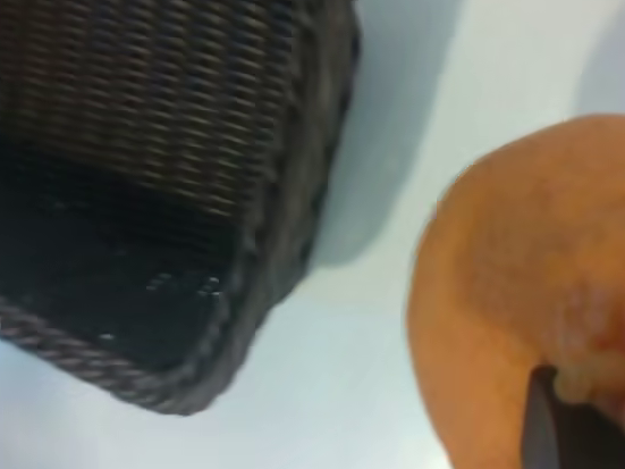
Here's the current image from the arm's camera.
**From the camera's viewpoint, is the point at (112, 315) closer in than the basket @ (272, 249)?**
No

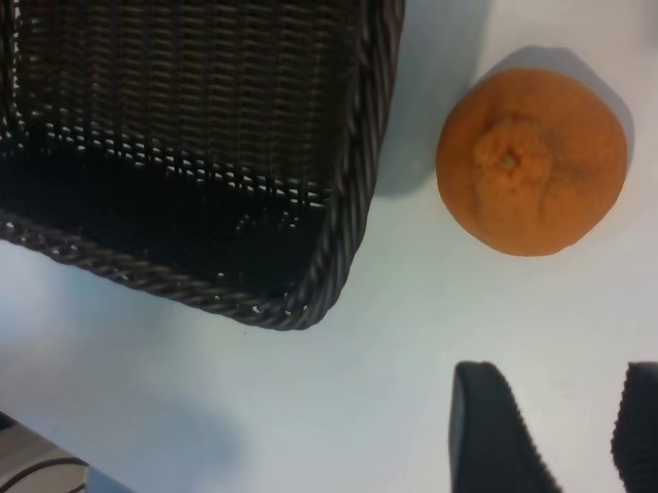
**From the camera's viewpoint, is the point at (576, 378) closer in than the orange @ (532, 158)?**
No

